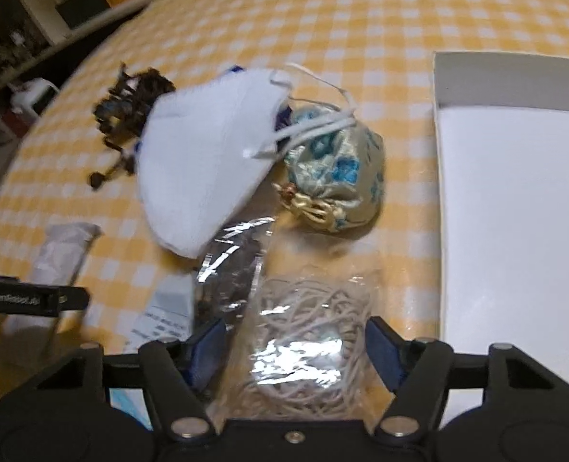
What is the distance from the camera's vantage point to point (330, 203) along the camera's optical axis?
206mm

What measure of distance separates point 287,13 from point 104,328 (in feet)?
1.293

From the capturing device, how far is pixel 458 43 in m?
0.280

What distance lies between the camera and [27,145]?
1.368ft

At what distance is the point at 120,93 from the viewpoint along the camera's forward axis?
1.032 feet

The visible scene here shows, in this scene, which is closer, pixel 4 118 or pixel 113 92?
pixel 113 92

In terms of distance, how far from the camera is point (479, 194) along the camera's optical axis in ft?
0.678

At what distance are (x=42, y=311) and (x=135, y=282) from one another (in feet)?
0.259

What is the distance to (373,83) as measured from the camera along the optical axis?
0.933 ft

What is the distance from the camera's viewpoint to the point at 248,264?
21.3cm

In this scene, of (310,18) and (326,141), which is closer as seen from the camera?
(326,141)

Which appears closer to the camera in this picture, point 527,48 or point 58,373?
point 58,373

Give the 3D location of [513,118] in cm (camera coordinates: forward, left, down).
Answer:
(22.6, -17.6, -8.9)

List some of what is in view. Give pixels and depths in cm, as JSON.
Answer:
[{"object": "open white box", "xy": [554, 215], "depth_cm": 18.0}, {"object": "brocade pouch", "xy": [338, 182], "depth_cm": 20.3}, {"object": "crinkled foil bag", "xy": [233, 258], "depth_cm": 21.4}, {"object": "white face mask", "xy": [213, 162], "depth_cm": 22.9}]

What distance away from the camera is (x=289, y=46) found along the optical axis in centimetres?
34.3

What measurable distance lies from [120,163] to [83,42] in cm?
66.2

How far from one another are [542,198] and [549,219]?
0.053 ft

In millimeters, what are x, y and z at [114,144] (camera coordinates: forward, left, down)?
(346, 183, -93)
